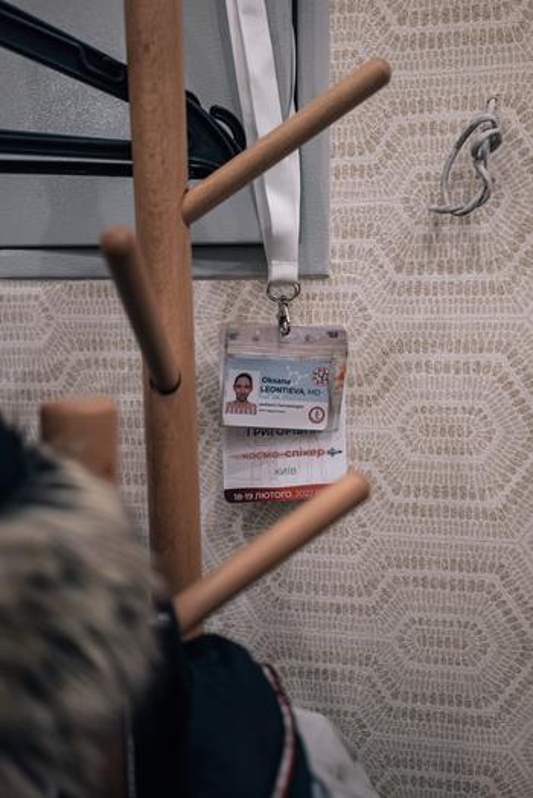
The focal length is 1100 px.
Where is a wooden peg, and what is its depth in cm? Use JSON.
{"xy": [285, 139], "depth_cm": 67.6}
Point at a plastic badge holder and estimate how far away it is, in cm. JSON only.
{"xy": [284, 376], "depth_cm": 89.6}
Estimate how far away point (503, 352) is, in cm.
88.1
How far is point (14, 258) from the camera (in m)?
0.929
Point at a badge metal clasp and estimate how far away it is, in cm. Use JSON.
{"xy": [284, 303], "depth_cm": 89.9}
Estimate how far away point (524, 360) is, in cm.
87.9
